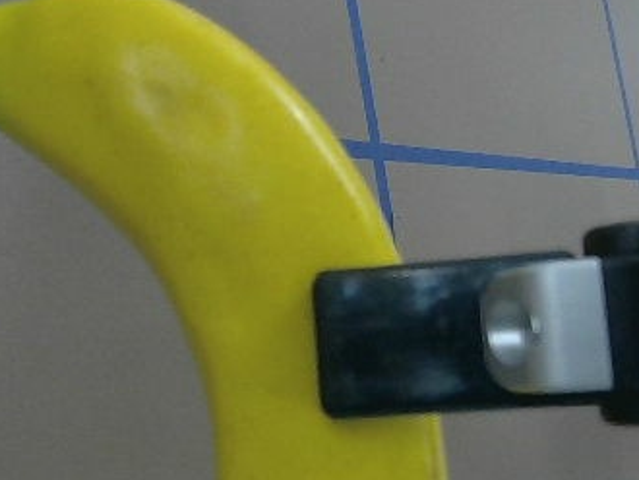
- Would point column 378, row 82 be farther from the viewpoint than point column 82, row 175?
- Yes.
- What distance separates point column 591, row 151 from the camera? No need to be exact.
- ~75 cm.
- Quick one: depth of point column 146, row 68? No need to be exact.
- ~15 cm.
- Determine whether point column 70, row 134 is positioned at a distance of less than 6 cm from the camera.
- No.
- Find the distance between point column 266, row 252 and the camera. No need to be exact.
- ~14 cm.
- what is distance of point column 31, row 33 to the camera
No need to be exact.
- ~15 cm.
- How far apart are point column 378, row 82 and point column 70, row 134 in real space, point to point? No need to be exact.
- ~40 cm.
